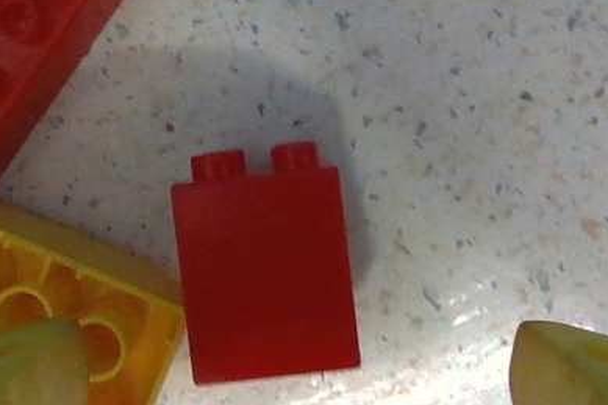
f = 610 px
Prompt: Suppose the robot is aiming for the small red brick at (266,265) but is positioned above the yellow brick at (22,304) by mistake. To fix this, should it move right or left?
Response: right

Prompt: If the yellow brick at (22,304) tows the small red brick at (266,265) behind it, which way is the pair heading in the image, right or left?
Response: left

